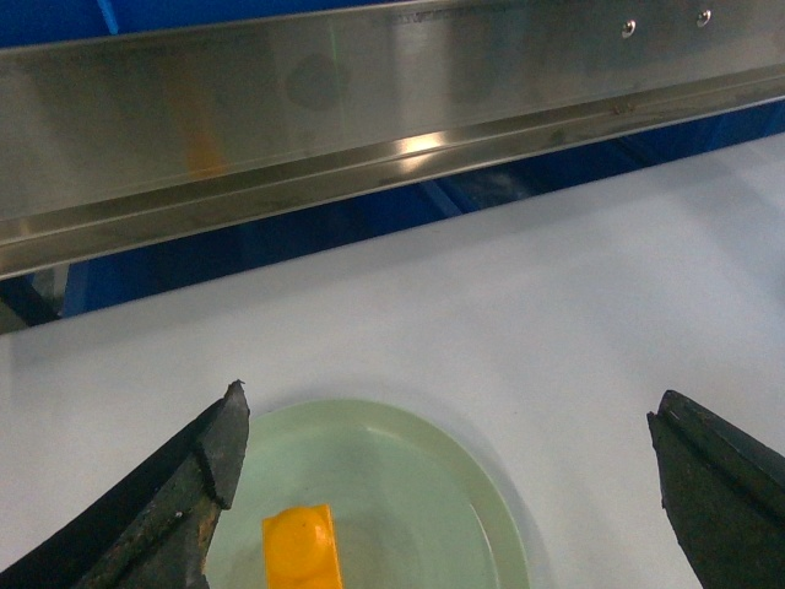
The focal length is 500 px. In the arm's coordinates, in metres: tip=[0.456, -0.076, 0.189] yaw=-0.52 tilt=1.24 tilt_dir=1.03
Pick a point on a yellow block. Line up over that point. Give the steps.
Yellow block: pixel (301, 546)
Where the gripper would land: below the picture
Error right in the picture ≈ -0.046 m
Error up in the picture ≈ 0.005 m
Picture right, in the arm's axes = (cos(yaw), sin(yaw)) = (cos(-0.52), sin(-0.52)) = (0.868, -0.497)
Picture up, in the arm's axes = (-sin(yaw), cos(yaw)) = (0.497, 0.868)
Move = error right · picture right + error up · picture up = -0.046 · (0.868, -0.497) + 0.005 · (0.497, 0.868) = (-0.037, 0.027) m
Target = tip + move = (0.456, -0.076) + (-0.037, 0.027) = (0.419, -0.049) m
Distance to move = √((-0.037)² + 0.027²) = 0.046 m
Lined up to begin with (within 0.02 m)? 0.046 ≥ 0.02, so no
